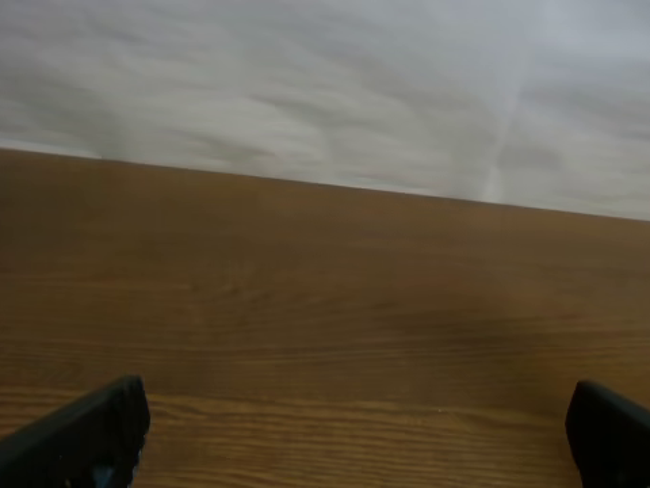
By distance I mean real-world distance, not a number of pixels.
distance from point (x=33, y=193) to point (x=595, y=239) is roughly 708 millimeters
distance from the pale wall near (x=333, y=82) to point (x=341, y=185) is roughly 144 millimeters
distance from point (x=450, y=180) to point (x=96, y=366) is roughly 502 millimeters
distance from point (x=344, y=331) to point (x=280, y=405) is roughly 92 millimeters
From the lens, the pale wall near (x=333, y=82) is about 567 millimeters away.
